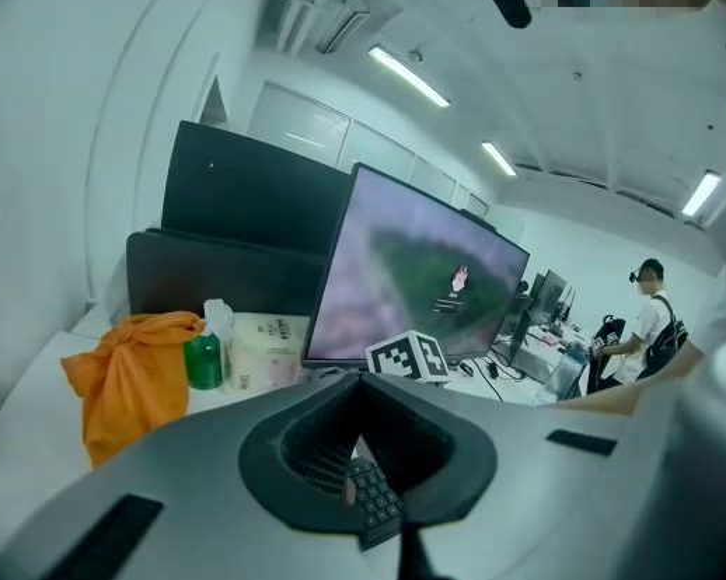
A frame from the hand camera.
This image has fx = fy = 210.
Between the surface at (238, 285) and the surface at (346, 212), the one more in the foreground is the surface at (346, 212).
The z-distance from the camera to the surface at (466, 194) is 378.3 centimetres.
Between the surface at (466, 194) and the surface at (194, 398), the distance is 471.7 centimetres.
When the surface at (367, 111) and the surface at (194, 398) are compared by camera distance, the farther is the surface at (367, 111).
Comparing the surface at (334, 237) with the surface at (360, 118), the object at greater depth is the surface at (360, 118).
